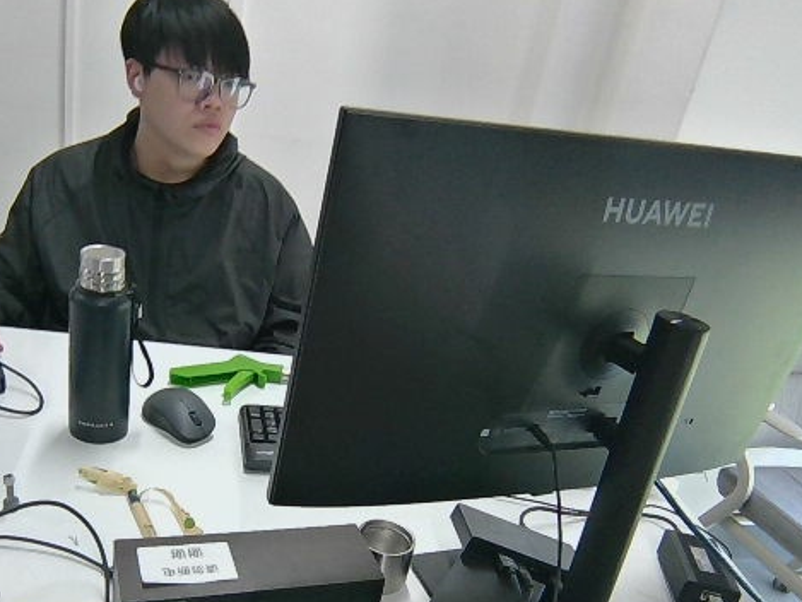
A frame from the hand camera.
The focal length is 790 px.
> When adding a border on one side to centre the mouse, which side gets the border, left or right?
left
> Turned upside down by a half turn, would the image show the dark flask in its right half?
yes
